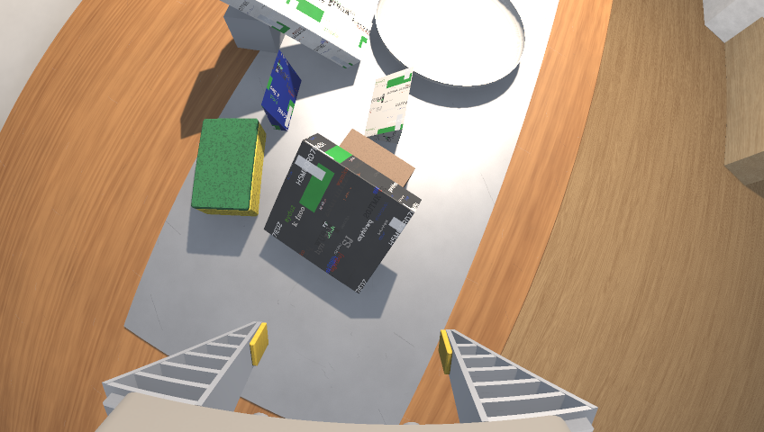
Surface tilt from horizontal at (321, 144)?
52°.
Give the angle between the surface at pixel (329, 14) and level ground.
37°.
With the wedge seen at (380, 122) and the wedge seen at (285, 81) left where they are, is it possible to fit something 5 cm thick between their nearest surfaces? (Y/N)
Y.
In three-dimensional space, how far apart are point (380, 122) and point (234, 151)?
14 cm.
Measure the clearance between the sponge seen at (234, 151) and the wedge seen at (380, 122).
10 cm.
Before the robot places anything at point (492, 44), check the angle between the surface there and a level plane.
0°.
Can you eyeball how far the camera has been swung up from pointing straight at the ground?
10°.
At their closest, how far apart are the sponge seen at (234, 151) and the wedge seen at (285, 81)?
1 cm.
